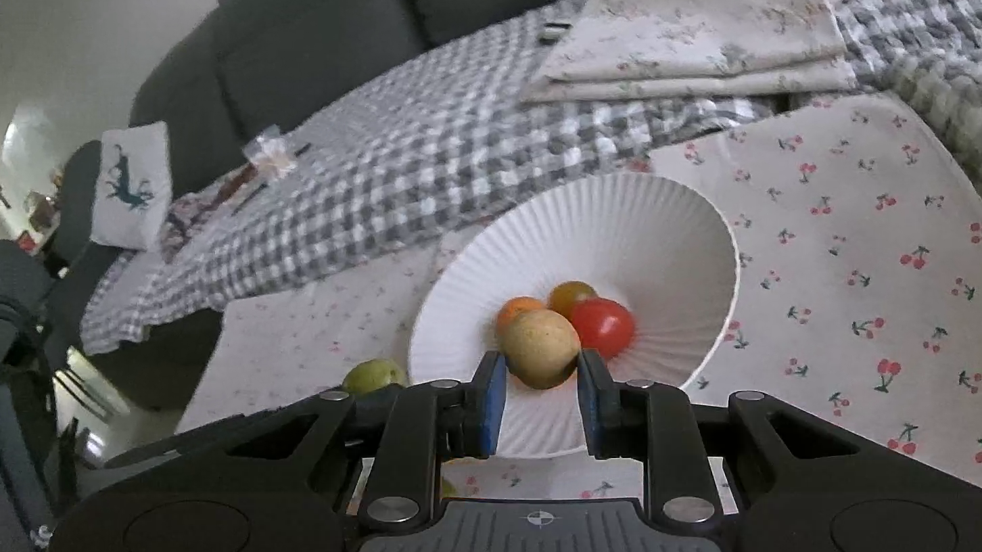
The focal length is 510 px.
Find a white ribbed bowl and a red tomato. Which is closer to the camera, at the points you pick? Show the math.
White ribbed bowl: at (648, 241), depth ≈ 32.7 cm
Red tomato: at (602, 323), depth ≈ 28.1 cm
Compare the depths: 28.1 < 32.7
Closer to the camera: red tomato
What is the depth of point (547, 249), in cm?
37.0
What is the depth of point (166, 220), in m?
0.977
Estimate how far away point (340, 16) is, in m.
0.938
